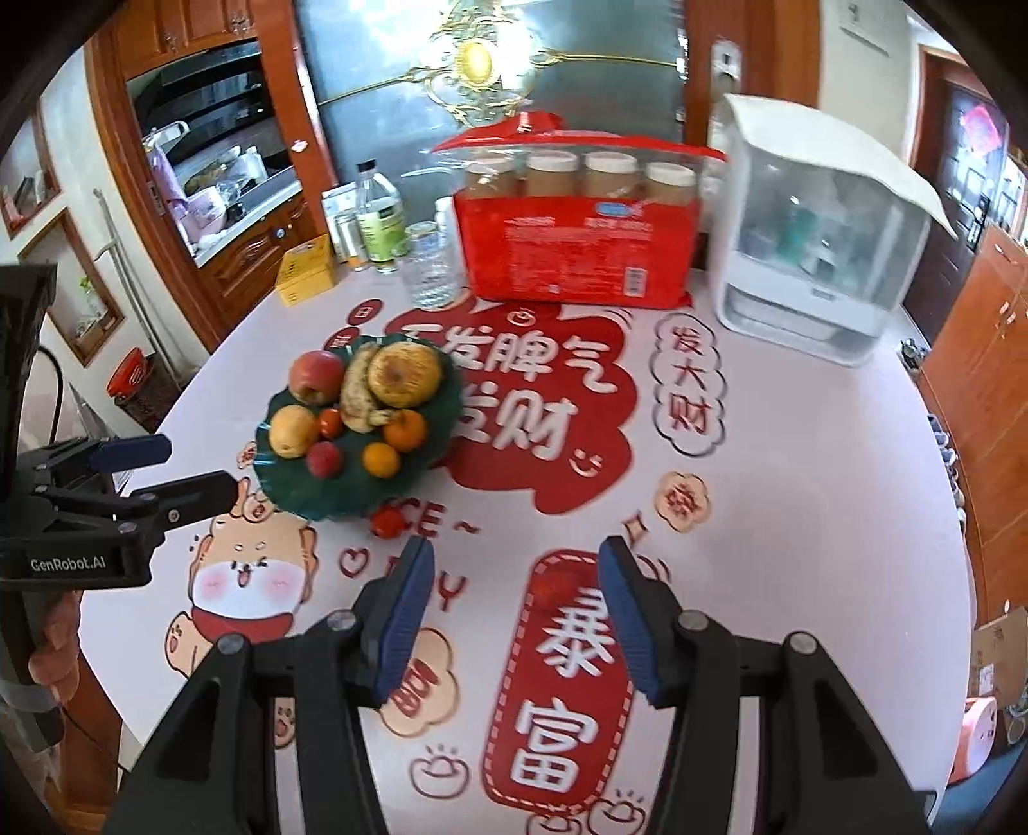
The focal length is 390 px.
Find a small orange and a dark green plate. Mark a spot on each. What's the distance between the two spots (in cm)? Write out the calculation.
Small orange: at (405, 433), depth ≈ 34.2 cm
Dark green plate: at (354, 491), depth ≈ 33.7 cm
Gap in the image plane ≈ 7.2 cm
Depth gap = 34.2 - 33.7 = 0.5 cm
Straight-line distance = sqrt(gap in the image plane^2 + depth gap^2) = sqrt(7.2^2 + 0.5^2) = 7.2 cm
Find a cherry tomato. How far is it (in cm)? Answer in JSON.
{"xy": [387, 520], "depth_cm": 30.6}
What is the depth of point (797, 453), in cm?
32.5
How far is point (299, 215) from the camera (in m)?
1.34
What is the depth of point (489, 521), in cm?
32.1
